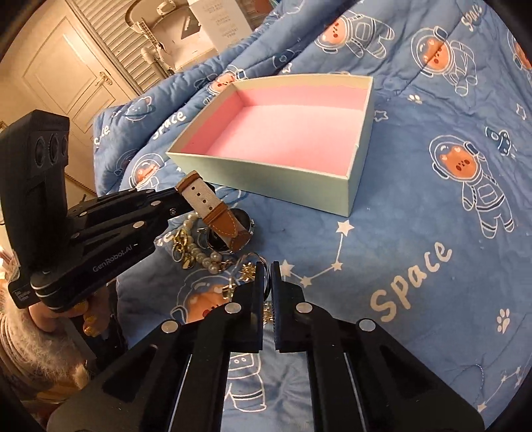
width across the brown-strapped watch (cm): 1.7
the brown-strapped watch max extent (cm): 6.1
